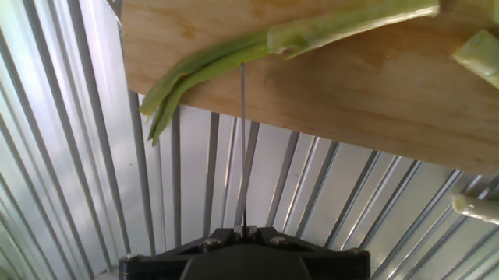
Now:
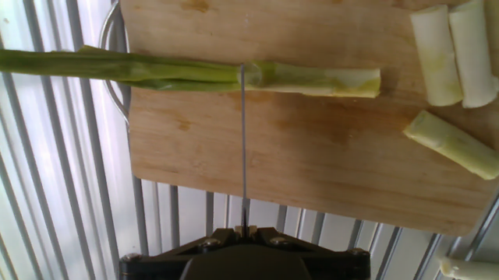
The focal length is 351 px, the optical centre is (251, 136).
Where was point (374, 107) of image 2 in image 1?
[424, 23]
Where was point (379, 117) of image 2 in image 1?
[427, 36]
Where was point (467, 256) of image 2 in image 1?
[481, 194]
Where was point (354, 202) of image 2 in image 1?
[376, 133]
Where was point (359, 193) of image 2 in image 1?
[384, 123]
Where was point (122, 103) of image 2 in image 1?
[113, 1]
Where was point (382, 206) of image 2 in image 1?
[407, 139]
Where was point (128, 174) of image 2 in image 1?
[122, 85]
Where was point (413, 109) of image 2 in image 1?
[471, 28]
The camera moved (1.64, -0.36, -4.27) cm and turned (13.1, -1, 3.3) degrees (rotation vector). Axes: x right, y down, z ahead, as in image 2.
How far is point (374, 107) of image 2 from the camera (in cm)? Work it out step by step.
Same point in image 1: (424, 23)
Lens distortion: small
Without the rotation = (424, 23) rotated by (-13.1, 1, -3.3) degrees = (419, 97)
Parallax in x = 419 - 374 = 45 px
Pixels from centre = 419 - 251 = 168 px
Depth = (focal length × move right - pixels from centre × move ahead) / parallax = (351 × 1.64 - 168 × (-4.27)) / 45 = (575.64 - (-717.36)) / 45 = 1293 / 45 = 28.7 cm
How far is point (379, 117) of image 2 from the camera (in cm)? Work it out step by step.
Same point in image 1: (427, 36)
Lens distortion: small
Without the rotation = (427, 36) rotated by (-13.1, 1, -3.3) degrees = (424, 109)
Parallax in x = 424 - 379 = 45 px
Pixels from centre = 424 - 251 = 173 px
Depth = (focal length × move right - pixels from centre × move ahead) / parallax = (351 × 1.64 - 173 × (-4.27)) / 45 = (575.64 - (-738.71)) / 45 = 1314.35 / 45 = 29.2 cm
